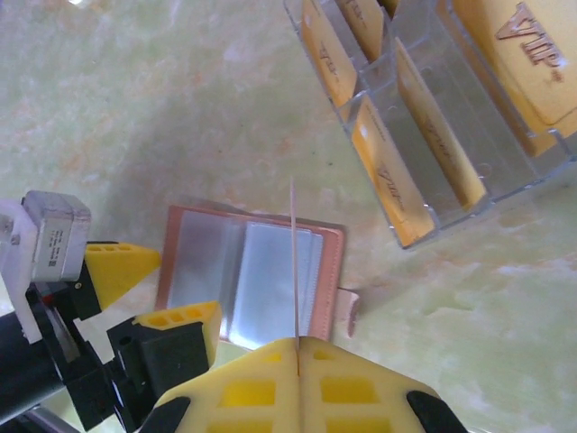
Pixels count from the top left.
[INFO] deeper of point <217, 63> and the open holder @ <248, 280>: point <217, 63>
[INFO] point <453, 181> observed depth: 7.4 inches
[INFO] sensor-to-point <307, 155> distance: 10.6 inches
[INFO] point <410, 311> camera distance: 8.9 inches
